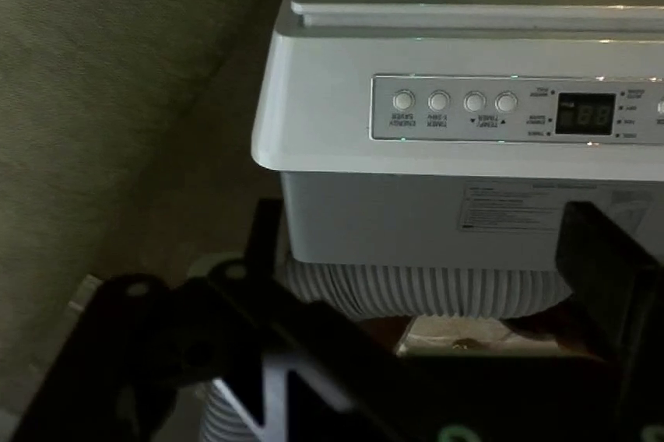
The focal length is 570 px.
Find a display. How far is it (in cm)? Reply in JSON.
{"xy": [584, 117], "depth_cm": 40.5}
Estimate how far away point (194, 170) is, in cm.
139.2
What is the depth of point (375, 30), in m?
0.411
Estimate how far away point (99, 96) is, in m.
0.567
